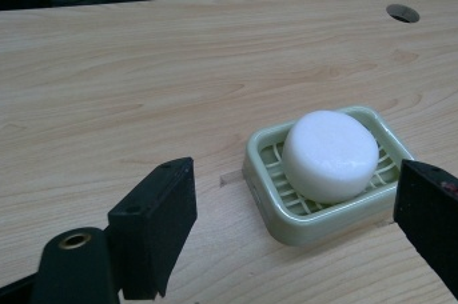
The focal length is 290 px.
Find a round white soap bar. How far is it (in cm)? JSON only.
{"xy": [330, 151], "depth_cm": 19.3}
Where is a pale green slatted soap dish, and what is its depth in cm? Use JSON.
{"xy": [299, 219], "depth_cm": 18.4}
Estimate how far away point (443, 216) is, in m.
0.076
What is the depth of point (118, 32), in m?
0.315
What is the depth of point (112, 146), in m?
0.236
